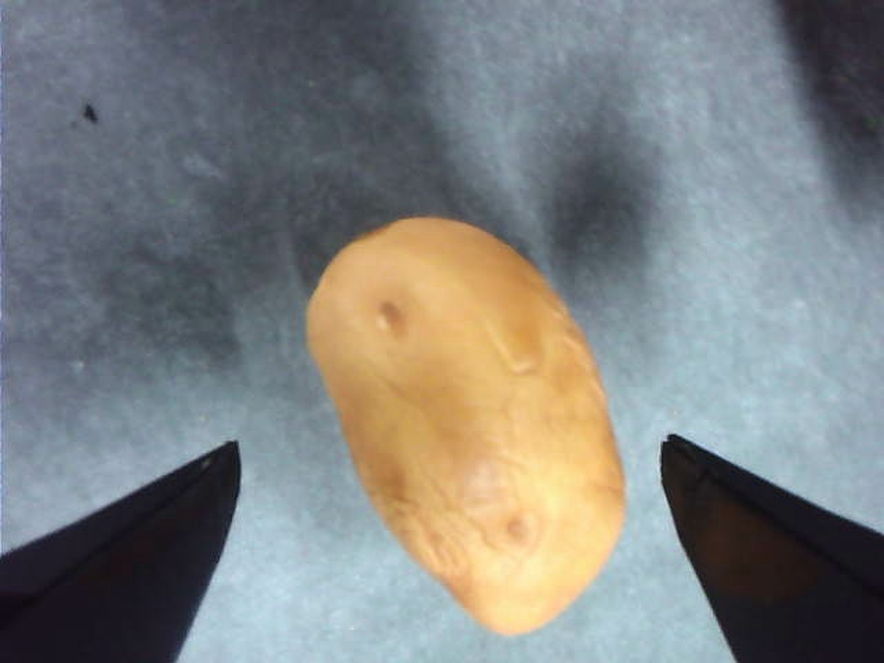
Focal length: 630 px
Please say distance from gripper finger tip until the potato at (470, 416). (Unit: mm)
It measures 21 mm.
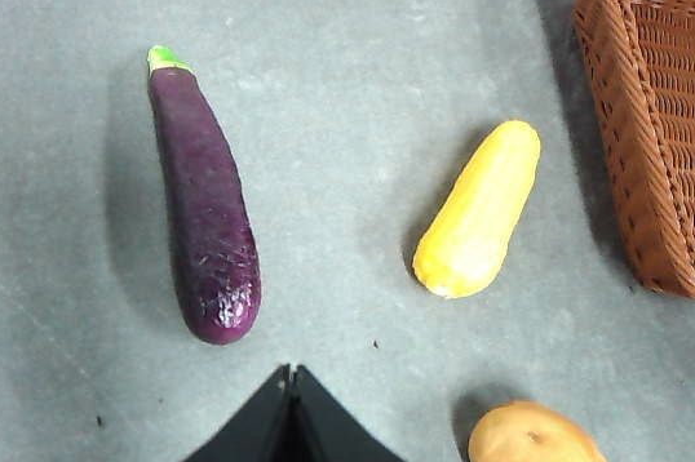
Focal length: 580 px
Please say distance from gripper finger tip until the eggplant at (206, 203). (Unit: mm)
It measures 168 mm.
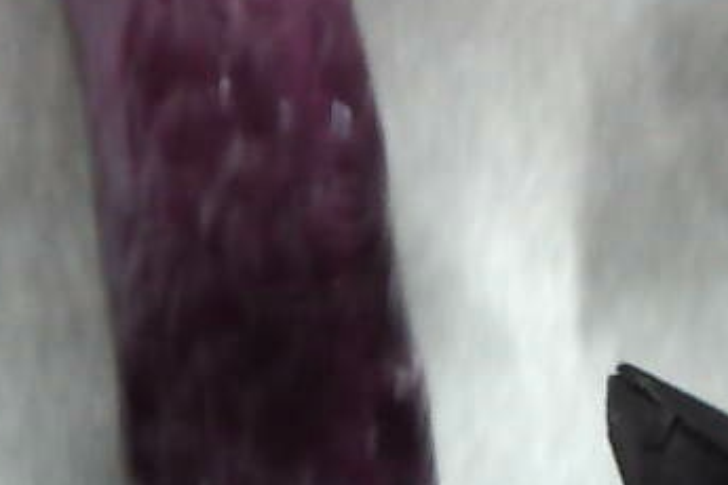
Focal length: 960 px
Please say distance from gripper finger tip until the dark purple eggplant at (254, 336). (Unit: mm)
It measures 23 mm.
